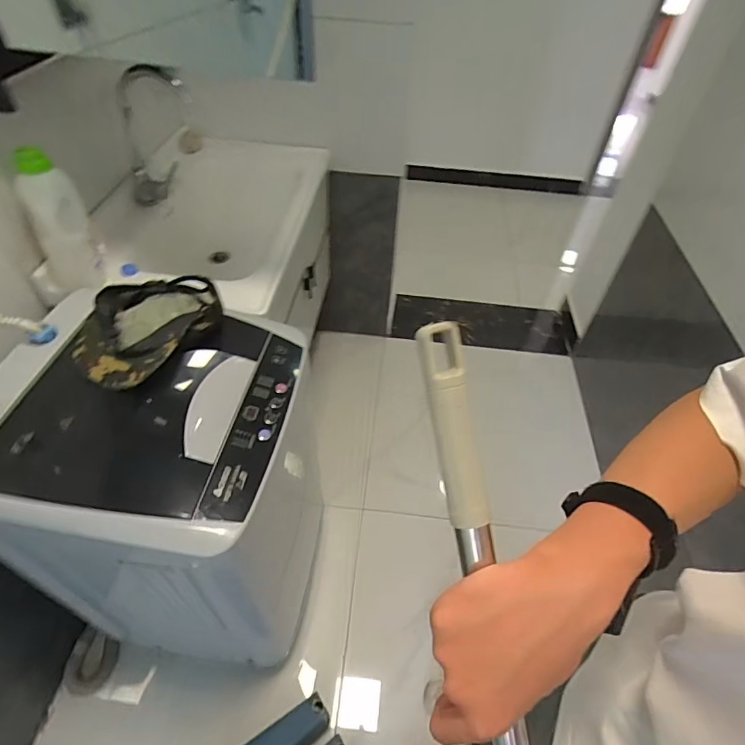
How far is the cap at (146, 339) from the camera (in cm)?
76.8
